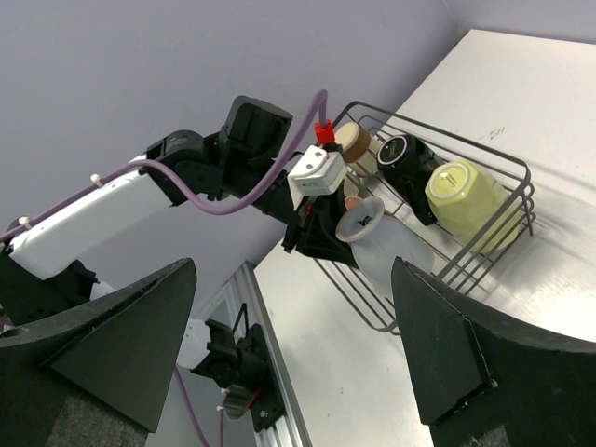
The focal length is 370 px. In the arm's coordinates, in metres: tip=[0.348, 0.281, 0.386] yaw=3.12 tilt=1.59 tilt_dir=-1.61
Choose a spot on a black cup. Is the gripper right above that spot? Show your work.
Black cup: at (402, 154)
Going straight down, the gripper lands at: (561, 430)
Error right in the image ≈ -0.029 m
Error up in the image ≈ 0.312 m
Image right, in the arm's axes = (cos(yaw), sin(yaw)) = (cos(3.12), sin(3.12)) = (-1.000, 0.022)
Image up, in the arm's axes = (-sin(yaw), cos(yaw)) = (-0.022, -1.000)
Move = error right * image right + error up * image up = -0.029 * (-1.000, 0.022) + 0.312 * (-0.022, -1.000) = (0.022, -0.313) m
Target = tip + move = (0.348, 0.281) + (0.022, -0.313) = (0.370, -0.032) m
Distance to move = sqrt(0.022^2 + (-0.313)^2) = 0.314 m
Lined up (within 0.02 m)? 0.314 >= 0.02, so no
